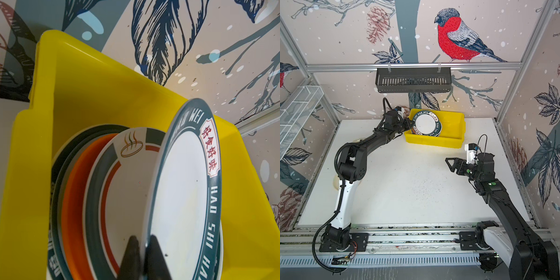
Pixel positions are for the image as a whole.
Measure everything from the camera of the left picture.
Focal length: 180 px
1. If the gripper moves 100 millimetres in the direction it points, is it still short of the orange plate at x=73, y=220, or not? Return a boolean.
false
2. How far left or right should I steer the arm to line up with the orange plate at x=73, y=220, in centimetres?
Probably 5.4 centimetres to the left.
